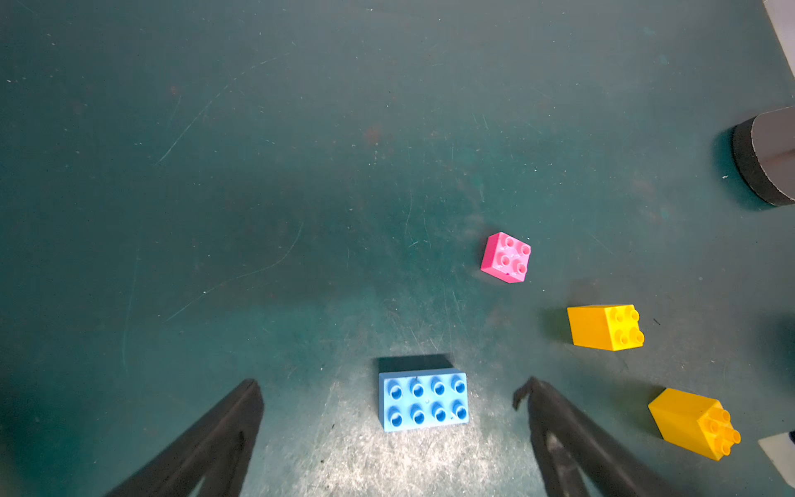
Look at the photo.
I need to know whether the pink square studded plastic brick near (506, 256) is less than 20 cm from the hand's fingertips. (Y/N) Y.
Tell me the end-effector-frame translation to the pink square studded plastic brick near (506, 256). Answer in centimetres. Right by 9.2 cm / down by 2.5 cm / forward by 13.7 cm.
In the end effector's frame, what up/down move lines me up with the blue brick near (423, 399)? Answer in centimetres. Down by 9.2 cm.
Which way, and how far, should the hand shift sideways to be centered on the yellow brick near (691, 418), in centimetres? Right by 24.4 cm.
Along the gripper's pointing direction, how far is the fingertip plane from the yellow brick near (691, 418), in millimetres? 80 mm.
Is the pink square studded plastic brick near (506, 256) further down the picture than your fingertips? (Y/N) N.
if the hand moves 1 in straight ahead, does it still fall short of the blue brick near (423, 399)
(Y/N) Y.
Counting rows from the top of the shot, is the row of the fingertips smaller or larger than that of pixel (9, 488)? Smaller.
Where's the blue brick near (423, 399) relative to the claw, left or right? Right.
